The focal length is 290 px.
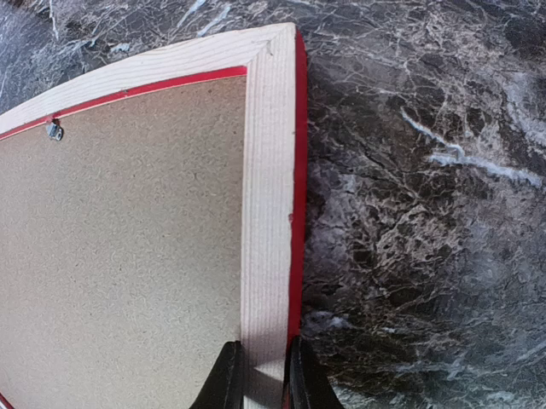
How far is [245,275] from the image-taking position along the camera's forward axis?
0.093m

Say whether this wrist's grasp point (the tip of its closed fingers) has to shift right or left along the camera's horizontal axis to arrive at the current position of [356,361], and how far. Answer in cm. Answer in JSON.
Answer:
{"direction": "right", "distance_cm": 3.4}

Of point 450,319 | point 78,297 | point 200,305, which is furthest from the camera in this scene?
point 78,297

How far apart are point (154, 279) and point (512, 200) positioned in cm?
14.4

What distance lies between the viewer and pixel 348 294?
0.097 metres

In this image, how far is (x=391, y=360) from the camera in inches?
3.62

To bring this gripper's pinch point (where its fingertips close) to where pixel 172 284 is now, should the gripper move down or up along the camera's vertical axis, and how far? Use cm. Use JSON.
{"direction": "up", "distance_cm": 1.9}

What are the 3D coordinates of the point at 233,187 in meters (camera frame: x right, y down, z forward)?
(-0.012, -0.006, 0.105)

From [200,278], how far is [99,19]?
0.170 m

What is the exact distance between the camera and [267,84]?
9.0 centimetres

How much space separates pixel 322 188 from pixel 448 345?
76 millimetres

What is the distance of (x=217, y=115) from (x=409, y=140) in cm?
7.0

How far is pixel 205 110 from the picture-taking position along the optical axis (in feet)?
0.353

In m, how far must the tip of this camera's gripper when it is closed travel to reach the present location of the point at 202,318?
0.032

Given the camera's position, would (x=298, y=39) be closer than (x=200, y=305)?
Yes

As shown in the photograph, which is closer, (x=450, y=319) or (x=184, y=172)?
(x=450, y=319)

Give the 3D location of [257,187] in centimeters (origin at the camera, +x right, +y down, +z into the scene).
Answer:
(-0.3, -0.6, 9.2)

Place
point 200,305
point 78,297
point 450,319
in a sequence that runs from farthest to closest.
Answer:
point 78,297, point 200,305, point 450,319

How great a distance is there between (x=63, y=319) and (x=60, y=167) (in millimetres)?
92

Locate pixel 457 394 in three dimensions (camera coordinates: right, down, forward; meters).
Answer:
(0.077, 0.076, 0.082)

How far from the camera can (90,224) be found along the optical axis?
0.418 ft

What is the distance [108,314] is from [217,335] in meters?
0.062

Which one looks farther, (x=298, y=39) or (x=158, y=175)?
(x=158, y=175)

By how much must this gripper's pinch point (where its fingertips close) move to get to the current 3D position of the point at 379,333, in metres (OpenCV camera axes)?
(0.041, -0.005, 0.000)

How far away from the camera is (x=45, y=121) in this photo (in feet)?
0.449

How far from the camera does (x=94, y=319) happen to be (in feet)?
0.426

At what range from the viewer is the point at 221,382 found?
6.7 cm
